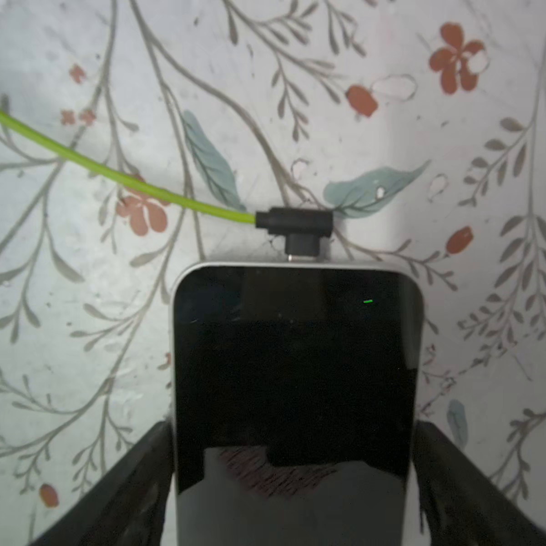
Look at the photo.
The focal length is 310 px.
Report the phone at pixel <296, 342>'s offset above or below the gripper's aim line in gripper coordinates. 32 mm up.
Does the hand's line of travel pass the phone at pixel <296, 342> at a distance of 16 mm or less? no
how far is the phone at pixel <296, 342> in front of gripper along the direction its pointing Roughly 6 mm.
